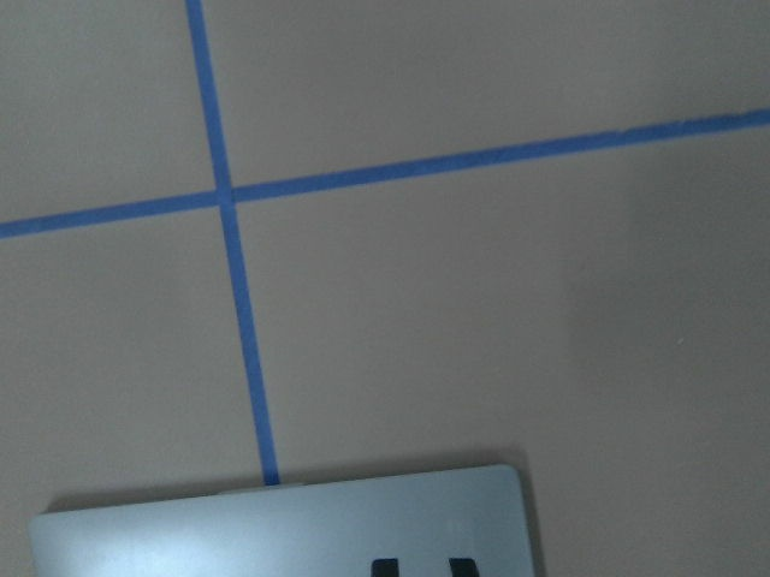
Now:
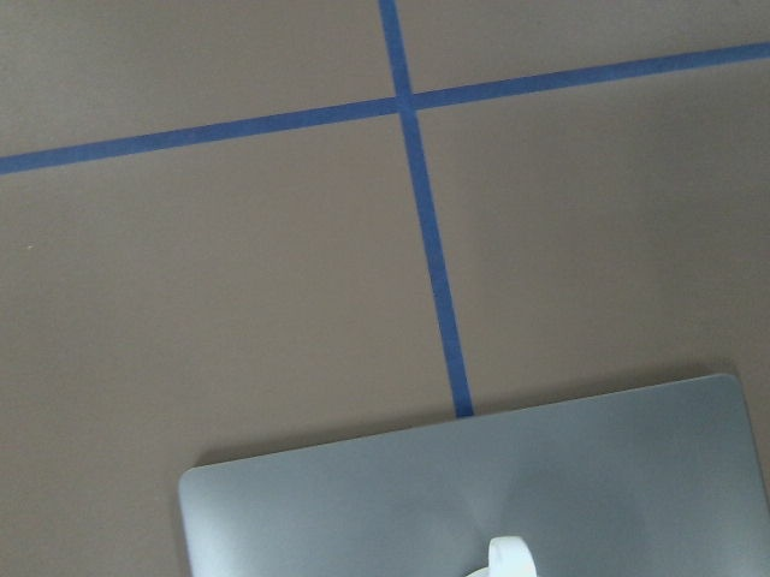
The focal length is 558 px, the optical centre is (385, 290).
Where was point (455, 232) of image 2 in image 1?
[268, 320]
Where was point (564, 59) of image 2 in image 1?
[377, 153]
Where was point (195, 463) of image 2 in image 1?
[43, 510]
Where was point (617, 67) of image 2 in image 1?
[429, 161]
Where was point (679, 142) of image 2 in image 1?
[485, 237]
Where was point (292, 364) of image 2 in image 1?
[125, 432]
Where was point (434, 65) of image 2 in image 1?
[253, 158]
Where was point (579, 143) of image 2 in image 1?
[387, 237]
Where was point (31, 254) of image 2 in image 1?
out of view
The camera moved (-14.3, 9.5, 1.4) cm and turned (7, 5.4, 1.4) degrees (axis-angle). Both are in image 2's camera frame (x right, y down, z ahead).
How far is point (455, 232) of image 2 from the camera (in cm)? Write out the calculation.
Match in image 1: (268, 320)
Lens distortion: small
Corrected for the turn = (268, 320) rotated by (-7, -5.4, -1.4) degrees = (211, 394)
Shift in x = 211 - 455 = -244 px
Pixels from centre = 211 - 385 = -174 px
Depth = (focal length · move right - pixels from centre · move ahead) / shift = (558 · (-14.3) - (-174) · 1.4) / (-244) = (-7979.4 - (-243.6)) / (-244) = -7735.8 / (-244) = 31.7 cm
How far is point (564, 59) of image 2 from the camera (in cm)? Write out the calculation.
Match in image 1: (377, 153)
Lens distortion: small
Corrected for the turn = (377, 153) rotated by (-7, -5.4, -1.4) degrees = (322, 224)
Shift in x = 322 - 564 = -242 px
Pixels from centre = 322 - 385 = -63 px
Depth = (focal length · move right - pixels from centre · move ahead) / shift = (558 · (-14.3) - (-63) · 1.4) / (-242) = (-7979.4 - (-88.2)) / (-242) = -7891.2 / (-242) = 32.6 cm
